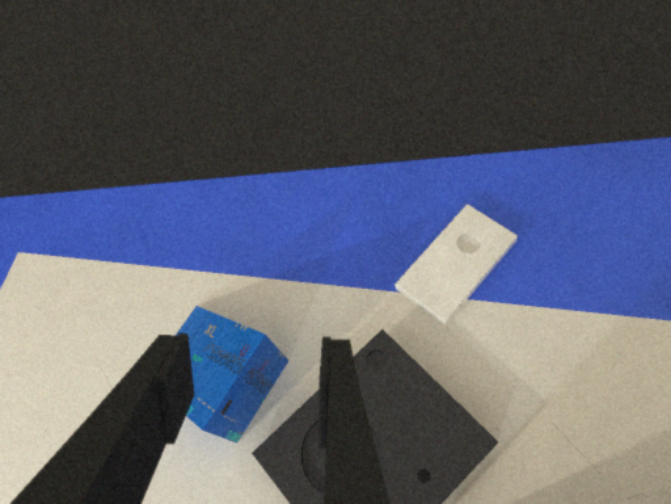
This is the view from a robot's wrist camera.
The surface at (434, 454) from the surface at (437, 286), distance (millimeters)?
102

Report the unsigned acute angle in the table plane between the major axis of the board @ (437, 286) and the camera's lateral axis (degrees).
47

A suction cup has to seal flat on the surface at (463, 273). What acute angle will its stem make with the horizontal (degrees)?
90

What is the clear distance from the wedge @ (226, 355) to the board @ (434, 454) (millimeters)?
16

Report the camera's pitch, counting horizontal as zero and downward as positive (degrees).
62

